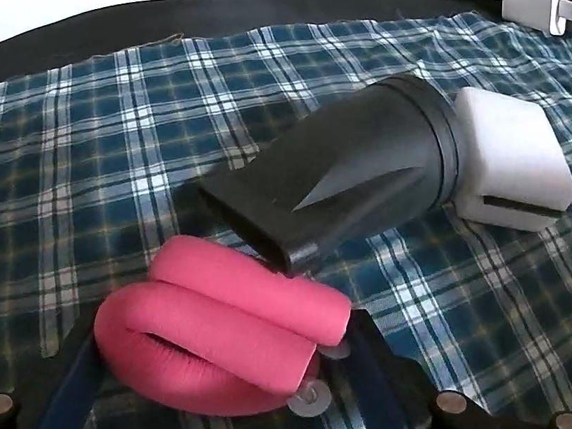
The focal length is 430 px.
[request] Is the white sponge block at <515, 181> found to the left or right of the pink foam roller at <305, 307> in this wrist-cam image?
[reply] right
[request] Relative to the white sponge block at <515, 181>, is the pink foam roller at <305, 307> up or down in the image?
[reply] down
[request] With fingers that open to 3 centimetres, is the pink foam roller at <305, 307> too wide for the gripper to close around it? Reply YES or NO.
[reply] NO.
